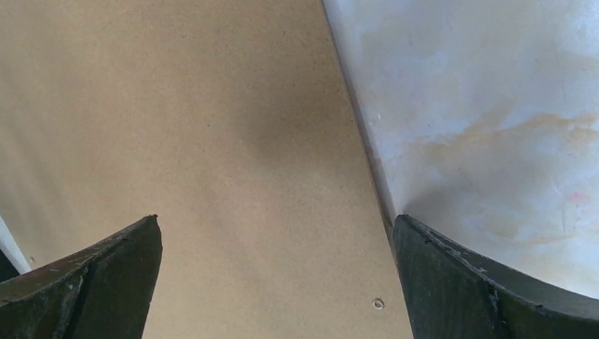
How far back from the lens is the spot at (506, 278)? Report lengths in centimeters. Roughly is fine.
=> Approximately 9 cm.
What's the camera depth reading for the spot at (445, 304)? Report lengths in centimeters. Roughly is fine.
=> Approximately 10 cm.
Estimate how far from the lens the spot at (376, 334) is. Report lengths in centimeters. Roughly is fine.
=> Approximately 18 cm.
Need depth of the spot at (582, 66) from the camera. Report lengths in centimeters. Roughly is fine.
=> Approximately 11 cm.
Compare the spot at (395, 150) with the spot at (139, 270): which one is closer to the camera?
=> The spot at (139, 270).
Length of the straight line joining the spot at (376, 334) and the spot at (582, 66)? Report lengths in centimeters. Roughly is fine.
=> Approximately 13 cm.
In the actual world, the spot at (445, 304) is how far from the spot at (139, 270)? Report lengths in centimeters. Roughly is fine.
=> Approximately 9 cm.
